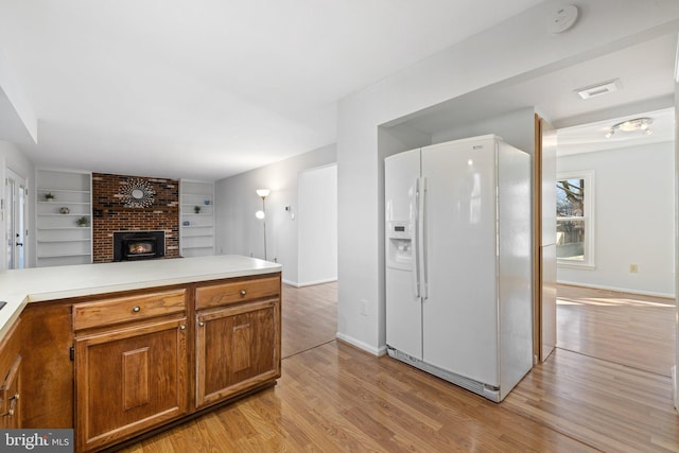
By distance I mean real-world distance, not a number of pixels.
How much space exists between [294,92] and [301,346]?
95.4 inches

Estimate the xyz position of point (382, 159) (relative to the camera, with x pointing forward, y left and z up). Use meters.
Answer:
(2.72, -0.39, 0.60)

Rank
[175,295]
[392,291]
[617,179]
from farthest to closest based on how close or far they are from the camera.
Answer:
[617,179], [392,291], [175,295]

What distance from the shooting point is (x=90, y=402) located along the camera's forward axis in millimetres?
1445

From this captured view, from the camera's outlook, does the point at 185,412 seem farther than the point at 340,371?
No

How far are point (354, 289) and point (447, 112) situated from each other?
1.83 meters

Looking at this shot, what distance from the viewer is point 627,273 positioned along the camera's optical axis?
192 inches

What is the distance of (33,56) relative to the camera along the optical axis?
7.18 feet

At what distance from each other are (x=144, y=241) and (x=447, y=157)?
26.2ft

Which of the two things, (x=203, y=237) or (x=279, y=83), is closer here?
(x=279, y=83)

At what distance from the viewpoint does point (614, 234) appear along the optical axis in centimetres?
500

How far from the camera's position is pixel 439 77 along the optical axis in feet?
7.23

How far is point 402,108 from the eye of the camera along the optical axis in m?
2.47

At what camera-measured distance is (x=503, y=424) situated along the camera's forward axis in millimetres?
1780

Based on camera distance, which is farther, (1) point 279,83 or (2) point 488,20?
(1) point 279,83

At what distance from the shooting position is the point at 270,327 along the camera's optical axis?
2.08m

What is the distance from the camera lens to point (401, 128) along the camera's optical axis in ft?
9.66

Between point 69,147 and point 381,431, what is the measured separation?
5926 millimetres

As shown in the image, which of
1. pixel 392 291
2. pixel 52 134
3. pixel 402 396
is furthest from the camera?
pixel 52 134

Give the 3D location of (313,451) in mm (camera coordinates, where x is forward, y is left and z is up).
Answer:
(1582, 136, -1176)

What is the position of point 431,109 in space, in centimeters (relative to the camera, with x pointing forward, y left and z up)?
(234, -71, 90)

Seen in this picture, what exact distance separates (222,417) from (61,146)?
5.18 meters

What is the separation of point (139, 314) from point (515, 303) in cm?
242
